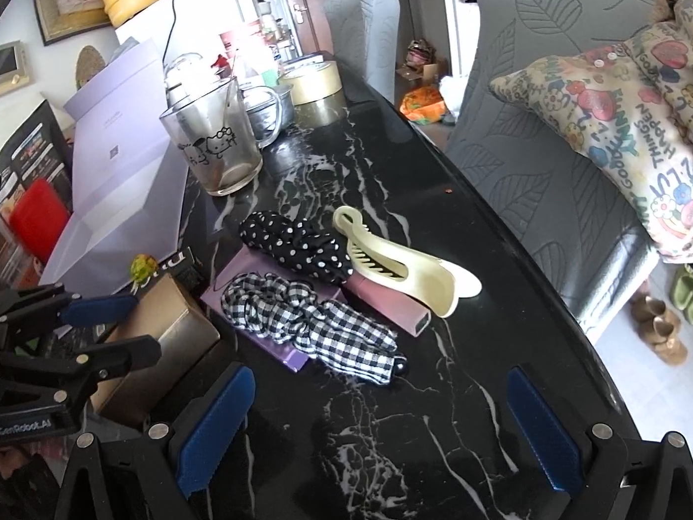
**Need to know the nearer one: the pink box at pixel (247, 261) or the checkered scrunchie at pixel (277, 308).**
the checkered scrunchie

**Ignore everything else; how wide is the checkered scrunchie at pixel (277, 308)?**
1.0in

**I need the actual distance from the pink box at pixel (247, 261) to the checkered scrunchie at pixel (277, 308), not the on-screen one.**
3.0in

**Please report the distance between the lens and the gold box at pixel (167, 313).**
5.8in

